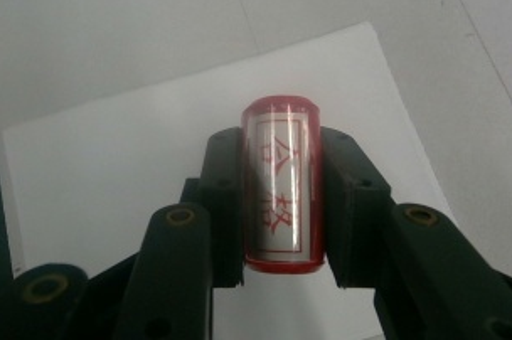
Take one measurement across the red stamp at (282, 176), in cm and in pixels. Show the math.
Real size ~ 4.3 cm
Opposite edges: (281, 96), (285, 273)
Size in the image = sqrt((285 - 281)**2 + (273 - 96)**2) = 177 px
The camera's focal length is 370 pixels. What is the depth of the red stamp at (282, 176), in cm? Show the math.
Distance from the camera = focal length * real size / size in the image = 370 * 4.3 / 177 = 9.0 cm
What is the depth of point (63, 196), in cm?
13.2
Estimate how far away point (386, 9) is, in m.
0.155
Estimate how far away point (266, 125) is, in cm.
9.1
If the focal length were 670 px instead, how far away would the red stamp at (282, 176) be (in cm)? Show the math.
Distance from the camera = focal length * real size / size in the image = 670 * 4.3 / 177 = 16.3 cm
